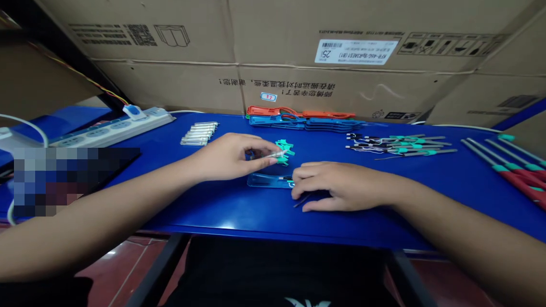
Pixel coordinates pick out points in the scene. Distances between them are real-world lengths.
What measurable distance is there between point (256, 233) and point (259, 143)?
0.174 m

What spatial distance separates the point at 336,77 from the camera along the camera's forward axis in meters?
0.350

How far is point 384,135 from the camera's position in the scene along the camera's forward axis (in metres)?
0.400

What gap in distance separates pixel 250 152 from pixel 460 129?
2.029ft

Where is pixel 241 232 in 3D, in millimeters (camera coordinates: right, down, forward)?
(-46, 153, 233)

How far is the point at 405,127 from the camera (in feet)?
1.465

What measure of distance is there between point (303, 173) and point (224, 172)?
0.112m

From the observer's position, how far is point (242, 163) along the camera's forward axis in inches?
8.06

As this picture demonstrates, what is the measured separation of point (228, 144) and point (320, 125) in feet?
0.938

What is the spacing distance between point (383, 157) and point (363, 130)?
0.406ft

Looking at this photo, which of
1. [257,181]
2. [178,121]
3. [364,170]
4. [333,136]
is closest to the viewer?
[364,170]

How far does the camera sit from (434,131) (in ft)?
1.398

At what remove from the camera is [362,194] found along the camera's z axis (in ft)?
0.617

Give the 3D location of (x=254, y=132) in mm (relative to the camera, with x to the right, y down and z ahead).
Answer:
(-52, -79, 427)

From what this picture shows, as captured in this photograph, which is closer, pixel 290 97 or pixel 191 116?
pixel 290 97

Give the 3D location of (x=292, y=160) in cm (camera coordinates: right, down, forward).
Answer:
(4.0, 1.8, 32.6)

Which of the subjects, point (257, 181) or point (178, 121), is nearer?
point (257, 181)

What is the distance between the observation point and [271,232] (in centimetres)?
23.1

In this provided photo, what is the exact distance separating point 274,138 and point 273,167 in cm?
13.3

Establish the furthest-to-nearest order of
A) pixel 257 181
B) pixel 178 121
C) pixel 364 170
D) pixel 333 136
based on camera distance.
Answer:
pixel 178 121 > pixel 333 136 > pixel 257 181 > pixel 364 170

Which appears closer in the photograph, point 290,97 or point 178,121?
point 290,97

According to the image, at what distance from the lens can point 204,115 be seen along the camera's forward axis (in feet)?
1.609

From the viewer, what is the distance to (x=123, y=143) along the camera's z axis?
37.8 cm
